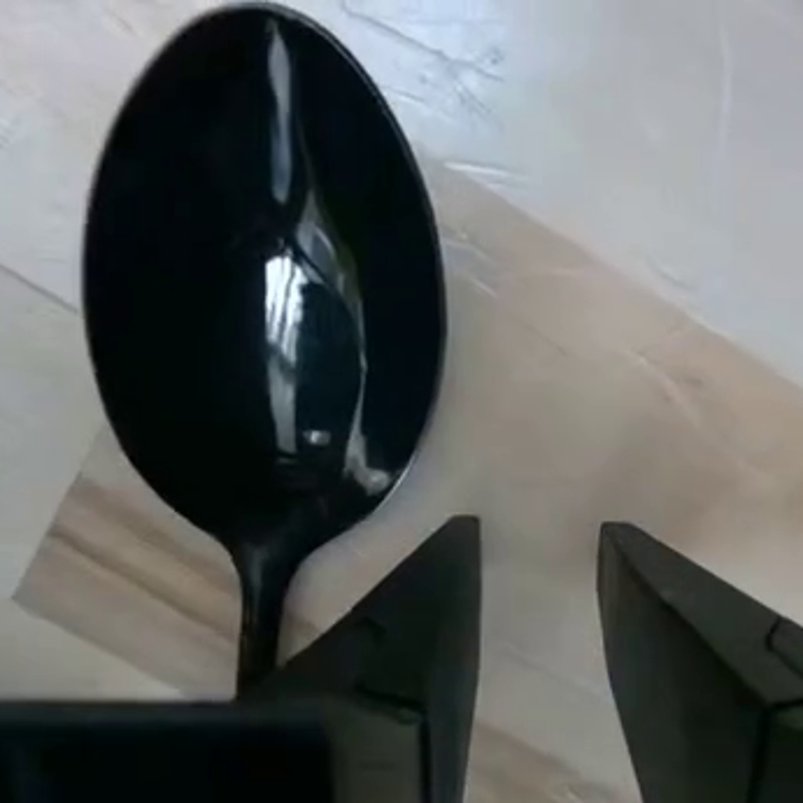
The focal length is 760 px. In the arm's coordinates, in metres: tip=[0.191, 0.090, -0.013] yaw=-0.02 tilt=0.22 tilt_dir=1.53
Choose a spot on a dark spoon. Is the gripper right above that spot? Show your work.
Dark spoon: at (264, 259)
Spot straight below the gripper: (543, 544)
Gap right in the picture ≈ -0.038 m
Gap up in the picture ≈ 0.041 m
Picture right, in the arm's axes = (cos(yaw), sin(yaw)) = (cos(-0.02), sin(-0.02)) = (1.000, -0.020)
Picture up, in the arm's axes = (-sin(yaw), cos(yaw)) = (0.020, 1.000)
Move = gap right * picture right + gap up * picture up = -0.038 * (1.000, -0.020) + 0.041 * (0.020, 1.000) = (-0.037, 0.042) m
Goal = tip + move = (0.191, 0.090) + (-0.037, 0.042) = (0.154, 0.132) m
Length of the move = sqrt((-0.037)^2 + 0.042^2) = 0.056 m
Lined up (within 0.02 m)? 0.056 >= 0.02, so no
